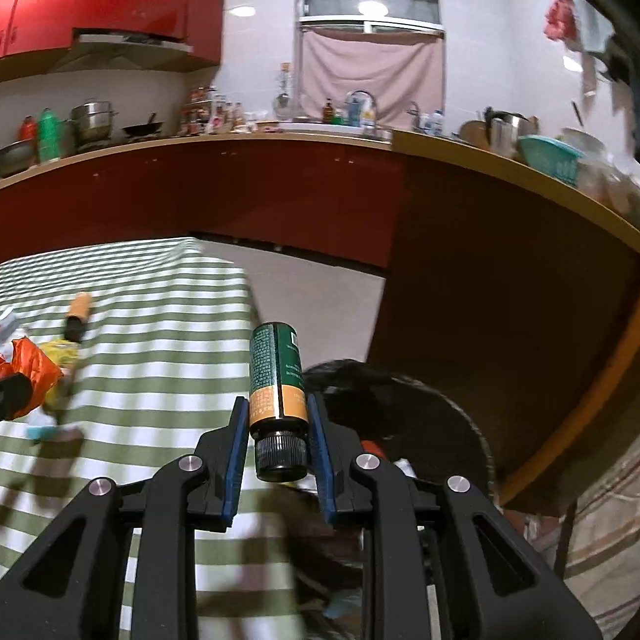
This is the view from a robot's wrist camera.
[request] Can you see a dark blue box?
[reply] nope
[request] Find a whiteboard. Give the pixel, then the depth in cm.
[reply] No whiteboard in view, so I can't say.
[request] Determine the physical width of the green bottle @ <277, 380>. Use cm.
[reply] roughly 2.2 cm
